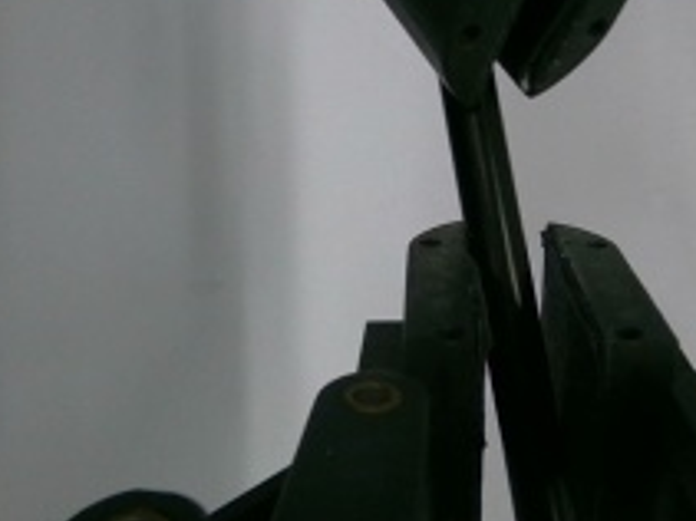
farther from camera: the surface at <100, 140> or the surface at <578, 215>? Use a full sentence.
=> Of the pair the surface at <100, 140> and the surface at <578, 215>, the one farther out is the surface at <578, 215>.
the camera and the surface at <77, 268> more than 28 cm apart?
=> No.
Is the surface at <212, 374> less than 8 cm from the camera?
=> No.
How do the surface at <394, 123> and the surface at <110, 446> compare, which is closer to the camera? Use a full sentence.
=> Between the surface at <394, 123> and the surface at <110, 446>, the one that comes first in depth is the surface at <110, 446>.
